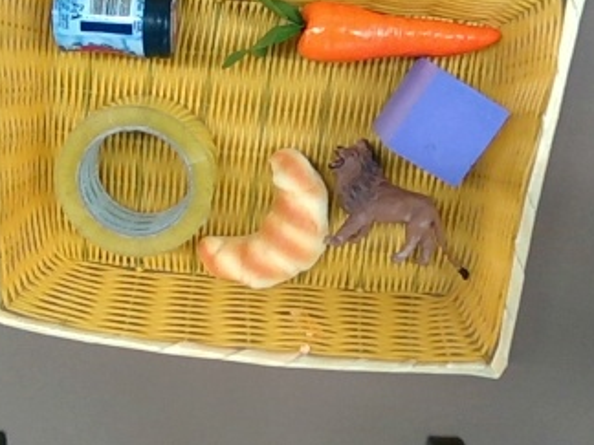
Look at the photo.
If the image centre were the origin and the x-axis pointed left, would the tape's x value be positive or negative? Positive.
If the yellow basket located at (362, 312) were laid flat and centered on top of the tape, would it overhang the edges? Yes.
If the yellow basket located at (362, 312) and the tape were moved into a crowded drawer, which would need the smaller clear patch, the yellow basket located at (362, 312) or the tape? The tape.
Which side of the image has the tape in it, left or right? Left.
